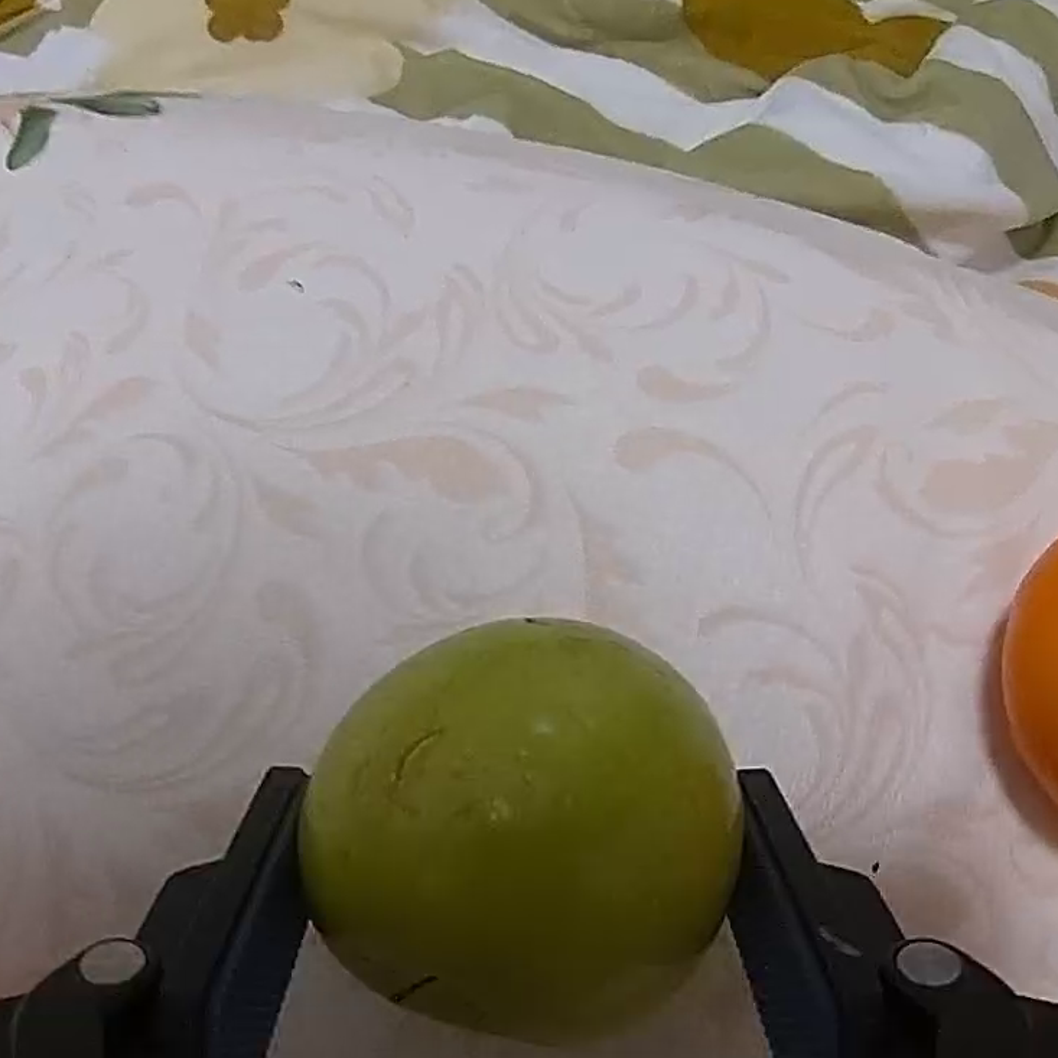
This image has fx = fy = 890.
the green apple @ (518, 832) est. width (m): 0.05
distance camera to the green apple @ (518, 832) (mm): 90
